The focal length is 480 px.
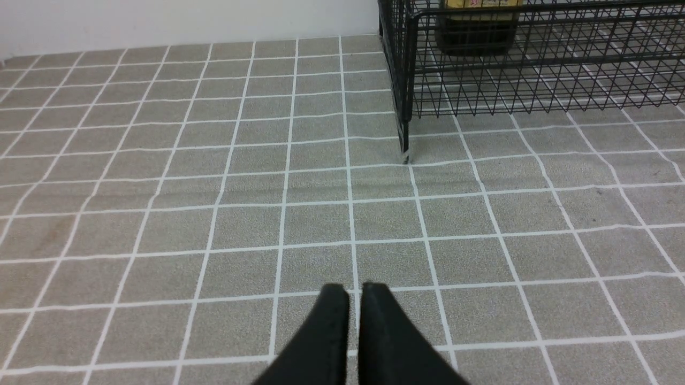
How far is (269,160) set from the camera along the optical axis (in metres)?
0.387

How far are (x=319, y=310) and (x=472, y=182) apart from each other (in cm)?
28.7

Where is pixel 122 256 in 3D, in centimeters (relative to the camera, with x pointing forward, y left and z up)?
(30.8, 14.1, -3.7)

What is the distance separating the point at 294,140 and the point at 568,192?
0.218 meters

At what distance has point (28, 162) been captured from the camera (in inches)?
15.08

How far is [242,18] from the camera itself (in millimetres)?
543

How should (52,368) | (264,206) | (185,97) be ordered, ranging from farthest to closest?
(185,97) → (264,206) → (52,368)

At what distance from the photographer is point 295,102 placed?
456 millimetres

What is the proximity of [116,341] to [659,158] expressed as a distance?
411 mm

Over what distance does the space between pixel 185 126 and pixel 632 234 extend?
356mm

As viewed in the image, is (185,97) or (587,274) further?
(185,97)

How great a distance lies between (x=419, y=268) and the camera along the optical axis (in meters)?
0.301

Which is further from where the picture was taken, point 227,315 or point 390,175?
point 390,175

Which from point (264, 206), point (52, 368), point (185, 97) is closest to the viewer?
point (52, 368)

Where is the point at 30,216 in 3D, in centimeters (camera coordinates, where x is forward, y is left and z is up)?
(33.6, 21.7, -1.2)

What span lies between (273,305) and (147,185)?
152 mm

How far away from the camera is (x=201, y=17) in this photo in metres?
0.538

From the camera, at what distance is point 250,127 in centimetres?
42.2

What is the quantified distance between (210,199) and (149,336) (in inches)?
4.50

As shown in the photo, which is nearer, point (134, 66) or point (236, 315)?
point (236, 315)

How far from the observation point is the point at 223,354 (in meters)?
0.256

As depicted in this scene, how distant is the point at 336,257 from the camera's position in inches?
12.08

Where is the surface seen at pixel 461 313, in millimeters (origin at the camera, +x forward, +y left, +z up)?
(275, -66, -66)
